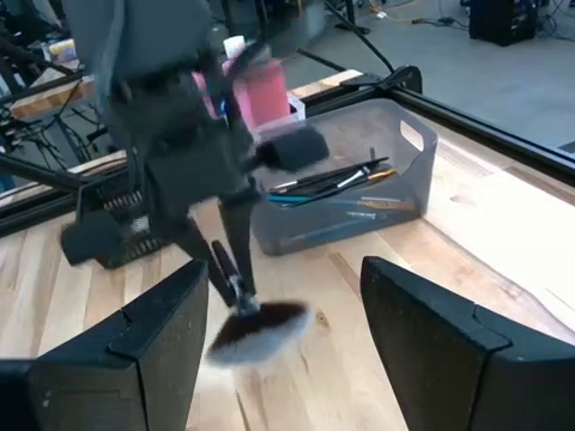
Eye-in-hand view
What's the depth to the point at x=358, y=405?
About 26.8 cm.
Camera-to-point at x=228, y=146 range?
About 20.9 cm.
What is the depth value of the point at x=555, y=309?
About 30.1 cm.
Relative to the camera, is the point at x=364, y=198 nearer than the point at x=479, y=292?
No.
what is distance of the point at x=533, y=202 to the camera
About 39.1 cm.
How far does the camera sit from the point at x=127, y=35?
About 16.9 cm.
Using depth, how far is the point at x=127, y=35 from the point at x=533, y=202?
About 38.5 cm.
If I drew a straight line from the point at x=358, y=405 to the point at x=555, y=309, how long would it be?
About 16.3 cm.
